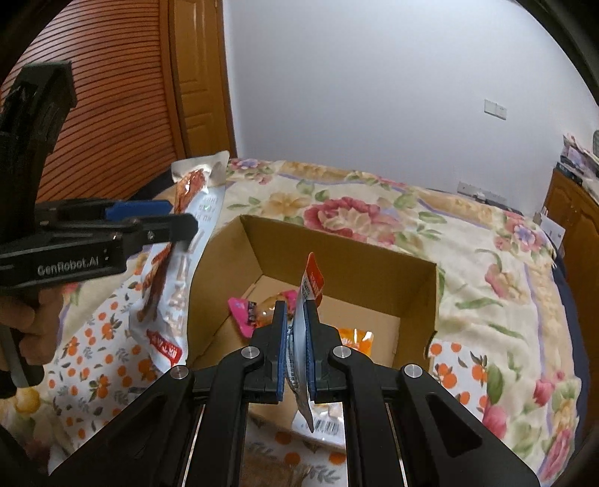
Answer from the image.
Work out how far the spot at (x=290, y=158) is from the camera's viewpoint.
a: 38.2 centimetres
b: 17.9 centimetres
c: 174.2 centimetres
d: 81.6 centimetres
c

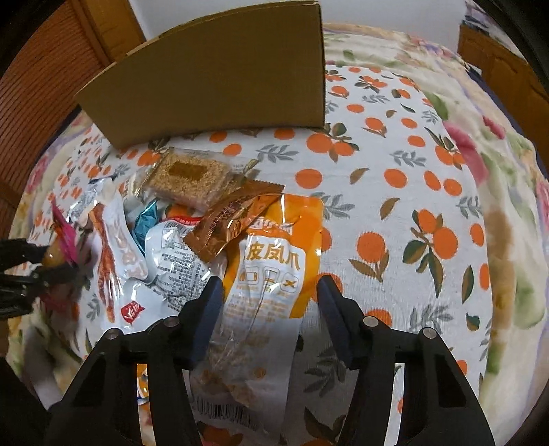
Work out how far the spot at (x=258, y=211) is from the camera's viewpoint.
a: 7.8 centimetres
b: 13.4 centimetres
b

